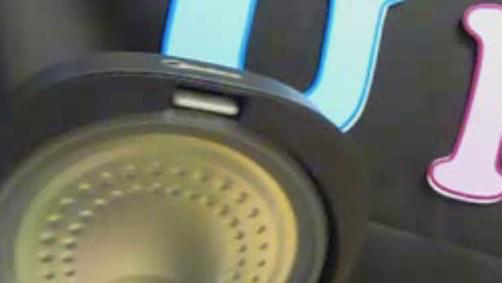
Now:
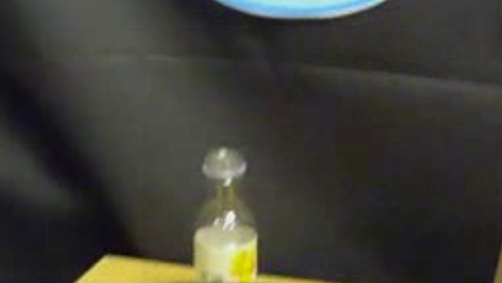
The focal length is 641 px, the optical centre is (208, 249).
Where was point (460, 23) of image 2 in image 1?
[386, 172]
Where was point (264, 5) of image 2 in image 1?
hidden
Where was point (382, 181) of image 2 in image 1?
out of view
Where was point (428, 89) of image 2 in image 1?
[344, 223]
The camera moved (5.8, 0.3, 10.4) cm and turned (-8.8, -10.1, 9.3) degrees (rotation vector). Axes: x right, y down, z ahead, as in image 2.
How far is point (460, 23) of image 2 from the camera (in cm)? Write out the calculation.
Match in image 1: (386, 172)
Lens distortion: too large to triangulate
Estimated depth ≈ 67.4 cm
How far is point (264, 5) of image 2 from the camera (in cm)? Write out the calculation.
Match in image 1: hidden, so can't triangulate
Estimated depth ≈ 71.4 cm
